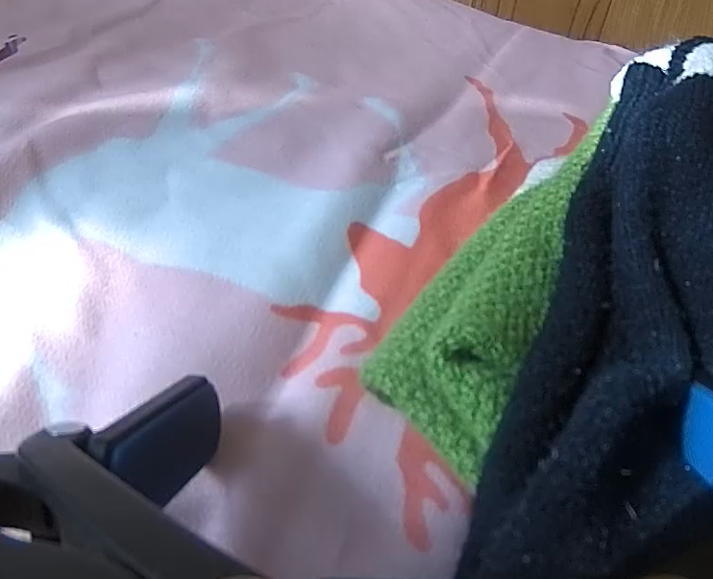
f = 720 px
As far as I can tell, the spot at x=17, y=435 is 141 millimetres from the camera.
The photo places the spot at x=415, y=542 at a depth of 144 millimetres.
The camera sees the spot at x=97, y=373 at a depth of 158 millimetres.
